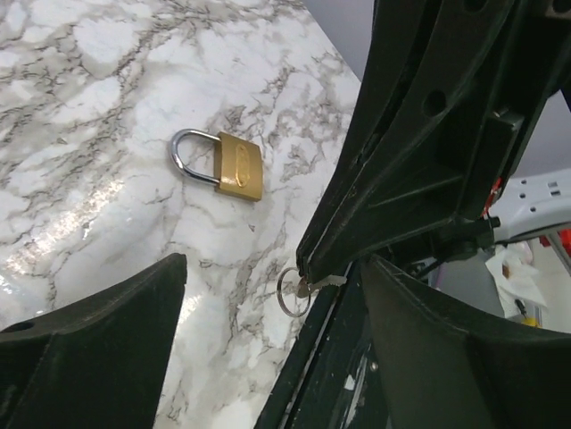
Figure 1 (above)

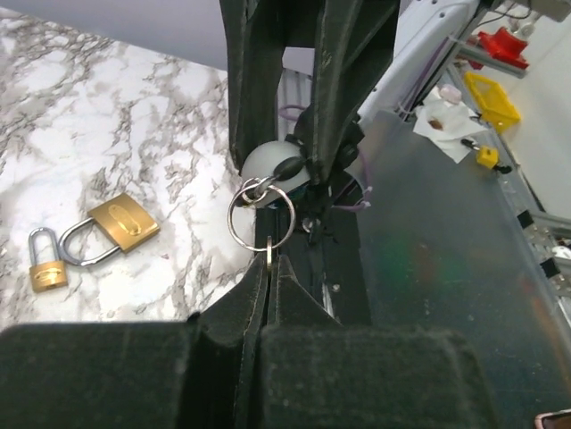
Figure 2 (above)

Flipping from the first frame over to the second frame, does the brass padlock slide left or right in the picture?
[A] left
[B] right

A

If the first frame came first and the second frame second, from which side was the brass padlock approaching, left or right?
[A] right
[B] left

A

